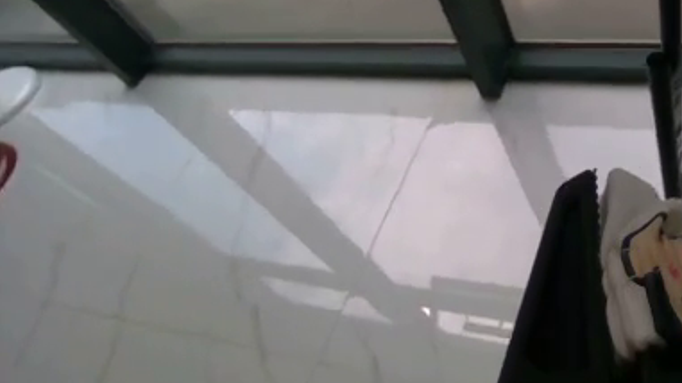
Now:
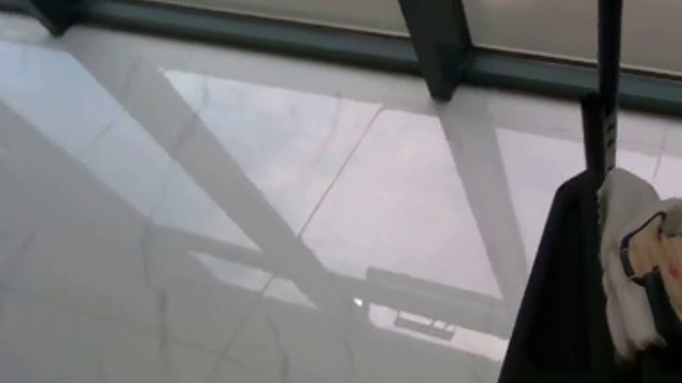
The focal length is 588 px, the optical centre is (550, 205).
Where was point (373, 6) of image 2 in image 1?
[413, 19]
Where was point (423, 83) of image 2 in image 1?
[472, 85]
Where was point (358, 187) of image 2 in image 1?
[422, 193]
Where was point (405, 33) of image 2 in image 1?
[451, 39]
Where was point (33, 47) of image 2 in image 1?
[113, 103]
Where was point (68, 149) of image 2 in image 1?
[154, 191]
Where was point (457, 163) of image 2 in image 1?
[513, 159]
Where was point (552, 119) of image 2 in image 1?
[601, 103]
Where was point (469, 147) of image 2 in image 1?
[523, 142]
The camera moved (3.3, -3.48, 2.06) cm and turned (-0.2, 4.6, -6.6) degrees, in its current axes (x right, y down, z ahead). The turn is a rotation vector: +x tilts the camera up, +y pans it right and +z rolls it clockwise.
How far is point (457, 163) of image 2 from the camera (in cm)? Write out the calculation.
Match in image 1: (513, 159)
Lens distortion: small
Without the rotation = (513, 159) rotated by (0.2, -4.6, 6.6) degrees = (471, 150)
Parallax in x = 471 − 457 = 14 px
Pixels from centre = 471 − 550 = -79 px
Depth = (focal length × move right − pixels from centre × move ahead) / parallax = (588 × 3.3 − (-79) × 2.06) / 14 = (1940.4 − (-162.74)) / 14 = 2103.14 / 14 = 150.2 cm
